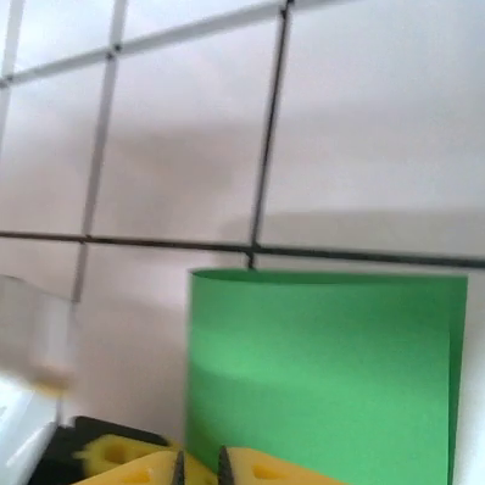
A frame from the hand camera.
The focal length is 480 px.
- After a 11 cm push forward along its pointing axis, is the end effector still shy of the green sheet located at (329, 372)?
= No.
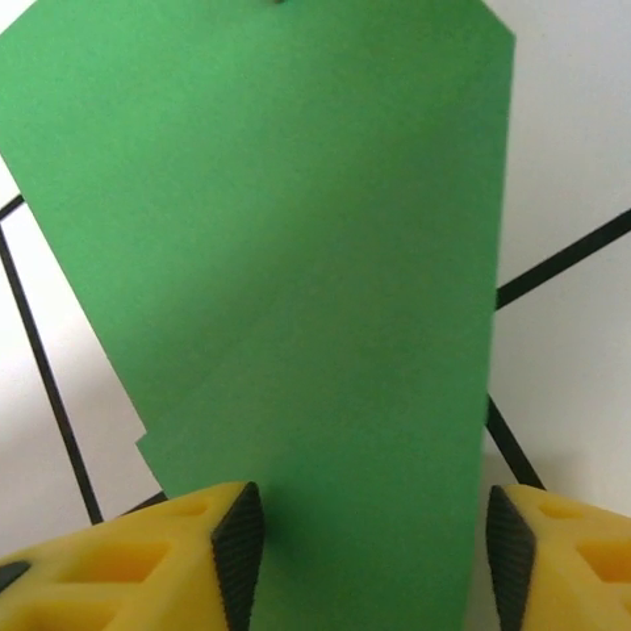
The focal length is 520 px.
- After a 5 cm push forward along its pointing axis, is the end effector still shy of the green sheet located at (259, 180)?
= Yes.
